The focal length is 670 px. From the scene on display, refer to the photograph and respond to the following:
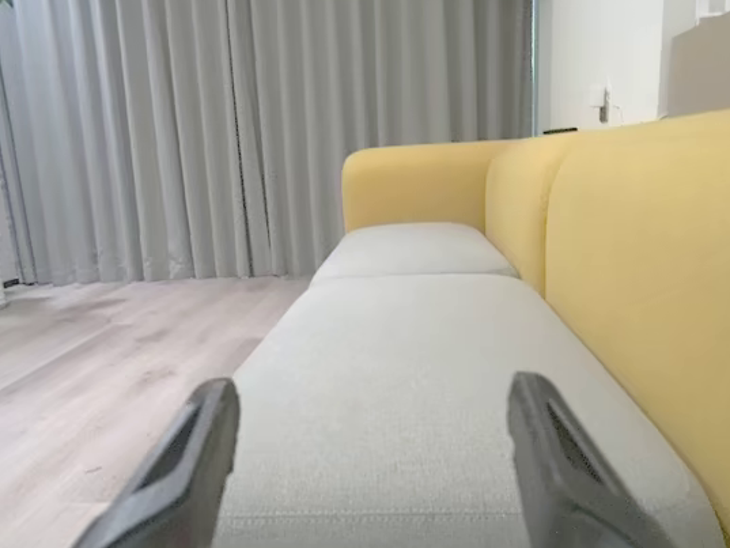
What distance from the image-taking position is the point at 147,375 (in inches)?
80.67

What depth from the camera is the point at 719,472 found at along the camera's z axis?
61.8 cm

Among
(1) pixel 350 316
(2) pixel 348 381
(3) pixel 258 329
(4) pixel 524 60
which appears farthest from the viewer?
(4) pixel 524 60

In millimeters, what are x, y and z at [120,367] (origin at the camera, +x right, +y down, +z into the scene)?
(-794, 305, 2151)

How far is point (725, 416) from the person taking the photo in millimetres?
625

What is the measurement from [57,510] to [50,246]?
284.1 cm

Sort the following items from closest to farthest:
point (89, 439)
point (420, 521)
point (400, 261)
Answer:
point (420, 521) → point (89, 439) → point (400, 261)

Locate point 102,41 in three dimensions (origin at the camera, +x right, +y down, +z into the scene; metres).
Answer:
(-1.364, -1.200, 3.606)

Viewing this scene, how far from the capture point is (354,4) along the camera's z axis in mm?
3501

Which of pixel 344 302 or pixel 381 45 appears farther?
pixel 381 45

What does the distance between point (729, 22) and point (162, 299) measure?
8.454 feet

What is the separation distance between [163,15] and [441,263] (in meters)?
2.521

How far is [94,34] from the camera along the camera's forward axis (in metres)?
3.605

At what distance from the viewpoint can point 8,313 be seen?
306.3 centimetres

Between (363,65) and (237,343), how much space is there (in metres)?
1.800

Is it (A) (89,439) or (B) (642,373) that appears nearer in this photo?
(B) (642,373)

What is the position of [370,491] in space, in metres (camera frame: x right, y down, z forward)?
(0.005, 0.199, 0.597)

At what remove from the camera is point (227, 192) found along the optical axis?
3.675 metres

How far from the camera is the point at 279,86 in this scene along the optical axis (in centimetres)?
358.0

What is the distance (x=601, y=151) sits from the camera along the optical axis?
48.09 inches

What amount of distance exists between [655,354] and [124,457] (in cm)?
115.3

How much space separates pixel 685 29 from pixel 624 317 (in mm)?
1055

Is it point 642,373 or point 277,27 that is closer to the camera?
point 642,373
